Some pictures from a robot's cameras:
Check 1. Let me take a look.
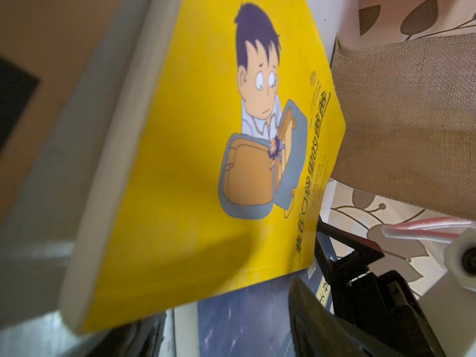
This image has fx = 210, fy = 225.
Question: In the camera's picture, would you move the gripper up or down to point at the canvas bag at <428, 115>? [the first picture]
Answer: up

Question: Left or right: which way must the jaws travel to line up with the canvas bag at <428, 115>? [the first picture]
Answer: right

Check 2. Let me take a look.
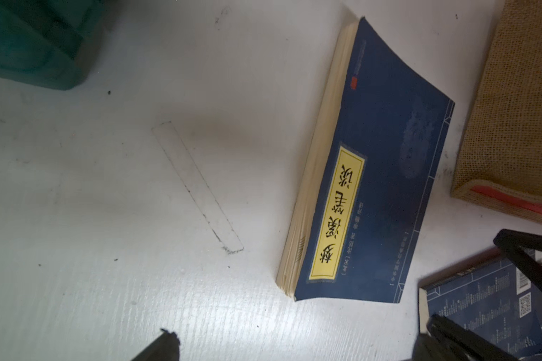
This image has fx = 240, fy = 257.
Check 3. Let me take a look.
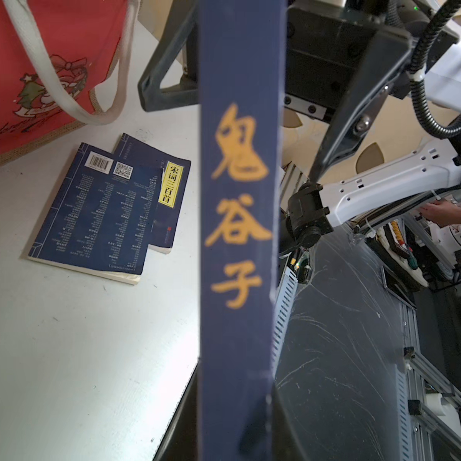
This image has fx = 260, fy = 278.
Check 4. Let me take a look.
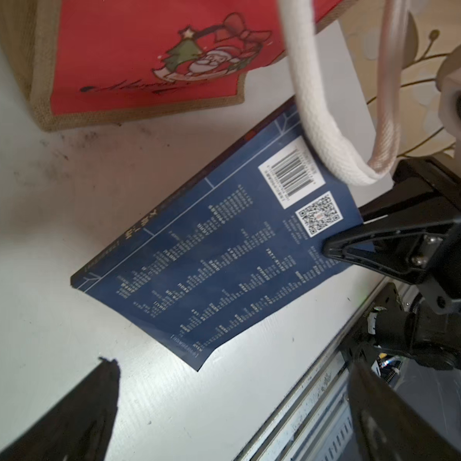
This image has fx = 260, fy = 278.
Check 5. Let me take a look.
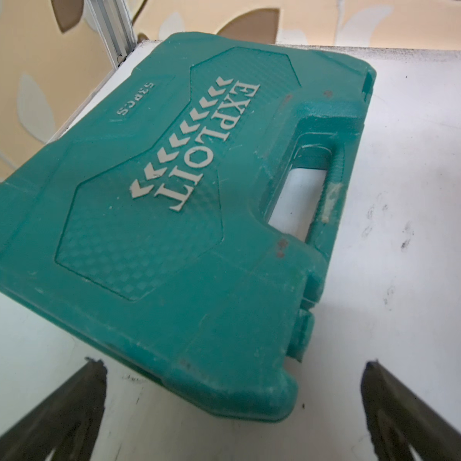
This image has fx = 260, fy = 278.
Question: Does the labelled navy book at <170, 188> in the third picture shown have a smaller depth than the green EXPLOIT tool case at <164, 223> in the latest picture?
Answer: no

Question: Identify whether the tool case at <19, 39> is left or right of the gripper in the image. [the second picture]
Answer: left

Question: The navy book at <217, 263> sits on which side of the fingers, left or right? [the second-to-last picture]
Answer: left

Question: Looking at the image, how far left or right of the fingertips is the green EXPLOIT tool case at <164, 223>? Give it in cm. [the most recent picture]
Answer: left by 3.5

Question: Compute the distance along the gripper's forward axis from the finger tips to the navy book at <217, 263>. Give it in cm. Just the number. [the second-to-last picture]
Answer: 9.3

